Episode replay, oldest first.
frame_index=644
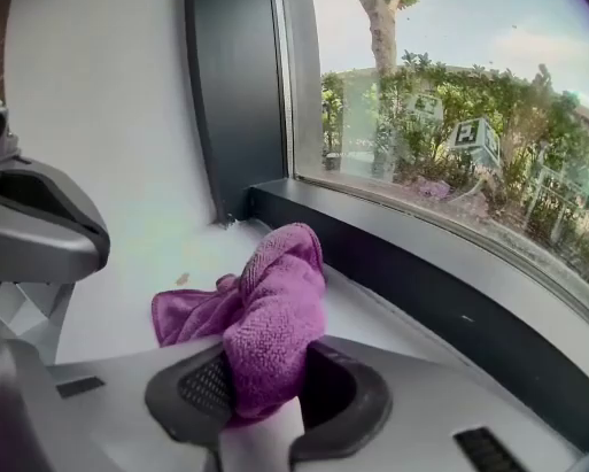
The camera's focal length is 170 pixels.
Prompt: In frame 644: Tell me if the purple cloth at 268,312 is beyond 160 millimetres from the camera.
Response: no

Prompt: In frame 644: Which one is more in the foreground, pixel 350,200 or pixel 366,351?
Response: pixel 366,351

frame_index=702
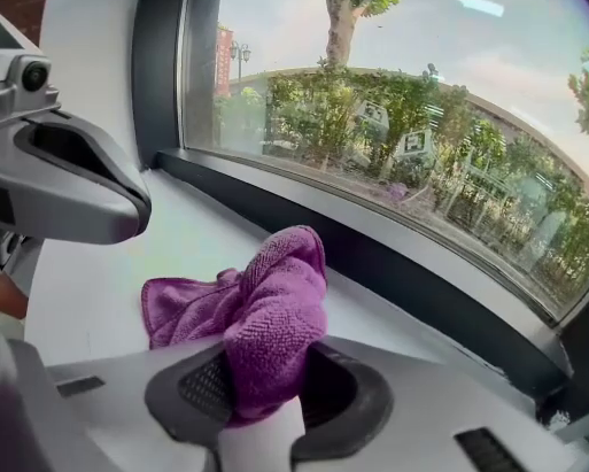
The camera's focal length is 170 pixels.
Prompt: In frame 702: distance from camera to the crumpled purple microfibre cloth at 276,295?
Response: 88 millimetres

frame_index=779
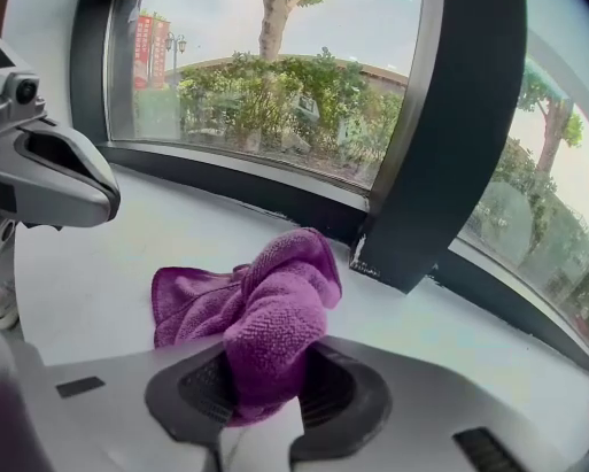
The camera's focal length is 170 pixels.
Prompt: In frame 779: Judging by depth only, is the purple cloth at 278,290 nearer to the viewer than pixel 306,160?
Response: yes

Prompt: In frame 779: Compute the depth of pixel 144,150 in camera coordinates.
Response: 320 millimetres

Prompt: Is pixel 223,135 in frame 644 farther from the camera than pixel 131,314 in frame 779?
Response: yes

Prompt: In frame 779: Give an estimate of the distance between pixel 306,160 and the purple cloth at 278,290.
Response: 263 millimetres

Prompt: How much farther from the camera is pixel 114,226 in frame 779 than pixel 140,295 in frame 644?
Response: 57 millimetres

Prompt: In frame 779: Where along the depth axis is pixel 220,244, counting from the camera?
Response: 220 millimetres

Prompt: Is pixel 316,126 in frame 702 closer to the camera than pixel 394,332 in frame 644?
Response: no

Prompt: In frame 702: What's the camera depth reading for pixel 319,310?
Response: 83 millimetres

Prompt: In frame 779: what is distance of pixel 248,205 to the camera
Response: 278 millimetres

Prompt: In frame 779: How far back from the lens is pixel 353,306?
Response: 184 millimetres

